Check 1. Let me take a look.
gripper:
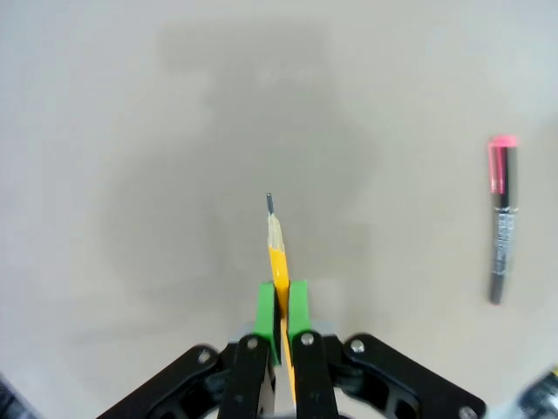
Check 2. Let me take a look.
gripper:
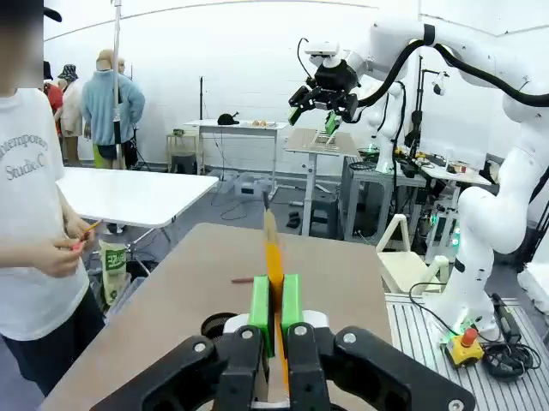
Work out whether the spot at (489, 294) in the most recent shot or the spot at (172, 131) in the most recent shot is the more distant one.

The spot at (172, 131) in the most recent shot.

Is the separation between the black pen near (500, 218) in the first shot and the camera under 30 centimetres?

Yes.

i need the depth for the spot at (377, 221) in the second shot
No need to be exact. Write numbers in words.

Two hundred seventy-six centimetres.

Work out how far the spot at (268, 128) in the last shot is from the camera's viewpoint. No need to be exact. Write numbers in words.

Three hundred thirty-five centimetres.

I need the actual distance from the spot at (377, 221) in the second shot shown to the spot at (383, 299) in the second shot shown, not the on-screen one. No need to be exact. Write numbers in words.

Two hundred fourteen centimetres.

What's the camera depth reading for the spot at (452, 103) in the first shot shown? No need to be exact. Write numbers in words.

Fifteen centimetres.

